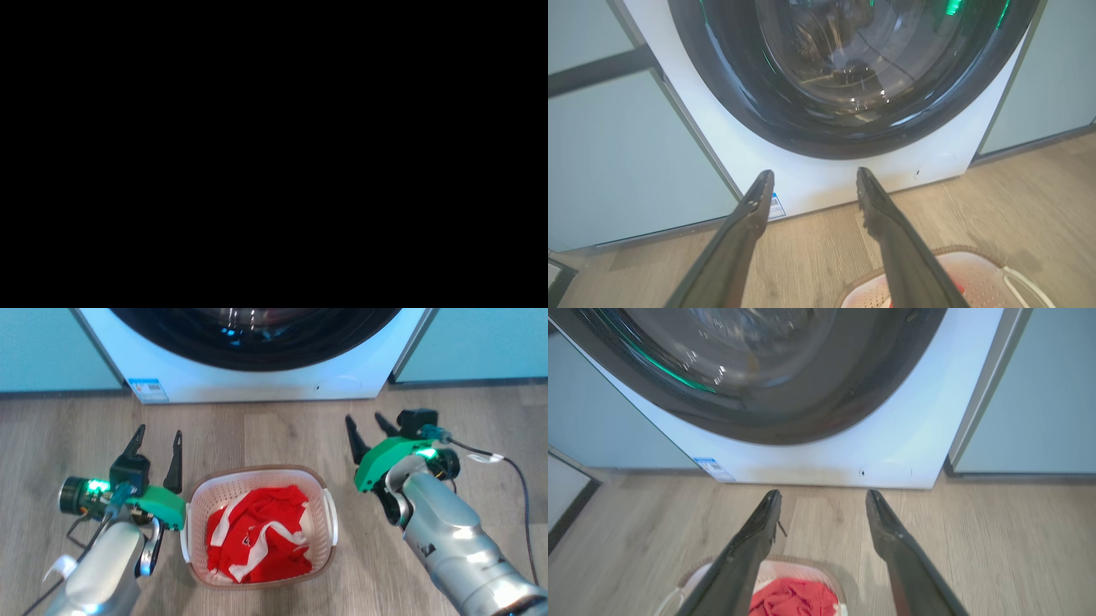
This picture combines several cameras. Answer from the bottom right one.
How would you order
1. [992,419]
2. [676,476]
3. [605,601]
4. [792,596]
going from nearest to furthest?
[992,419], [792,596], [605,601], [676,476]

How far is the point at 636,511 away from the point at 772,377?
2.395ft

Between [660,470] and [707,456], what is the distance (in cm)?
41.4

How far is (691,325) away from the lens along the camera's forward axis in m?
0.284

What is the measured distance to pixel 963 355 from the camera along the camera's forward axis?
0.818ft

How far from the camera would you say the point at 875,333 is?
0.703 ft

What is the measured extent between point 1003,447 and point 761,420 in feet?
1.435

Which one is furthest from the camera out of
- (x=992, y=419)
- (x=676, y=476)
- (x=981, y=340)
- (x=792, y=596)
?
(x=676, y=476)

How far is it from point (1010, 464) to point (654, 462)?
92.3cm

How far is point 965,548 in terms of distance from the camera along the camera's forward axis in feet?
1.455

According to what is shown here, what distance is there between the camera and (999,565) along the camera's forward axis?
0.413 metres

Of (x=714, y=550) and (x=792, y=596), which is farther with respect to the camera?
(x=714, y=550)

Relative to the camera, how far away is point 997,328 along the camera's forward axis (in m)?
0.226

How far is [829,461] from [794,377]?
0.214m

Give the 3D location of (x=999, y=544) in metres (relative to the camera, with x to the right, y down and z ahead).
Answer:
(0.374, 0.173, 0.435)

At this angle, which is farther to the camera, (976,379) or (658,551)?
(658,551)

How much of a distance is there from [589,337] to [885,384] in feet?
1.322

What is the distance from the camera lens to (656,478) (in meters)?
0.763

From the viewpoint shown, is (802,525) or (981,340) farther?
(802,525)

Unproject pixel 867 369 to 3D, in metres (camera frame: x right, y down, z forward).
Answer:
(0.052, -0.108, 0.244)

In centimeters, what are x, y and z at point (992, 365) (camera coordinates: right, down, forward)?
(22.2, -12.6, 26.7)

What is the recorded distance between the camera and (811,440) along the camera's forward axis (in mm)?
354

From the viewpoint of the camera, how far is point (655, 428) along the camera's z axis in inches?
18.89
